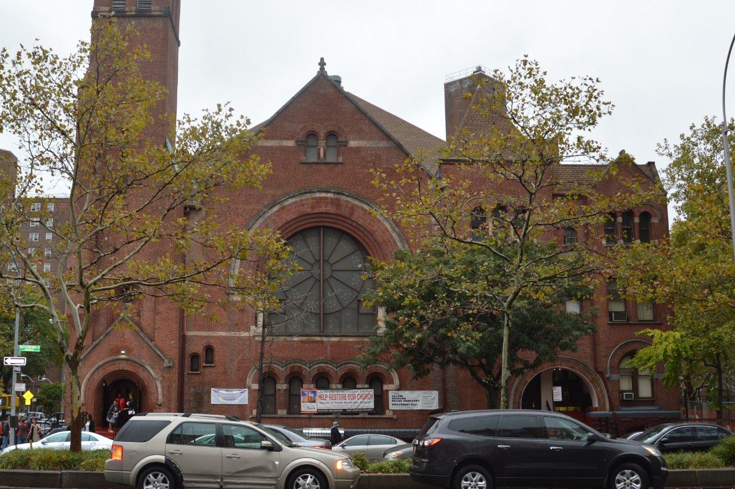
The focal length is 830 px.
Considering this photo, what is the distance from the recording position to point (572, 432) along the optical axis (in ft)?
53.0

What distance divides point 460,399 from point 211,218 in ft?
73.8

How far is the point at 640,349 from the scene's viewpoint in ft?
134

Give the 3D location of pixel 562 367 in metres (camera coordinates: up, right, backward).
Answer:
(-5.94, 9.32, -40.87)

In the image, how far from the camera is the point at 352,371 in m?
39.6

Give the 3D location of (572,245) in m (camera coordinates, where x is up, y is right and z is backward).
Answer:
(-0.04, 5.53, -23.13)

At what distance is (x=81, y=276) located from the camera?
18.6 metres

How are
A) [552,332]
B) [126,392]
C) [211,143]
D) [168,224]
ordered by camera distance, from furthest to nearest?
[126,392] → [552,332] → [168,224] → [211,143]

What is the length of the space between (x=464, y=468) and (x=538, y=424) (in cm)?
167

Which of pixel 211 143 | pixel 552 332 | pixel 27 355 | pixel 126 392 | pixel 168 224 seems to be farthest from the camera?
pixel 27 355

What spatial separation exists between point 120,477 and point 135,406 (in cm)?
2563

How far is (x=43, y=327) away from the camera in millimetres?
63779

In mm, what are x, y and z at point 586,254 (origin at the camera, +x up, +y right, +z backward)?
(-273, 5859, -22990)

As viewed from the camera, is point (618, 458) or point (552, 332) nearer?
point (618, 458)

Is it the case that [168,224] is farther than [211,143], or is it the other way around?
[168,224]

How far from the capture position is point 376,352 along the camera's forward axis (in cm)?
3543

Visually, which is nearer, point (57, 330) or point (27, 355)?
point (57, 330)

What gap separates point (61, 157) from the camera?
19.1 meters

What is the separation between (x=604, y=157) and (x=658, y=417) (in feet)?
74.3

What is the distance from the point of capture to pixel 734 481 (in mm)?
19141

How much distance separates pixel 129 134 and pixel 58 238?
142 inches

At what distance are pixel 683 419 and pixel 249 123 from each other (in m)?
28.7

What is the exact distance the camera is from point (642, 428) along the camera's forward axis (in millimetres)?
39467
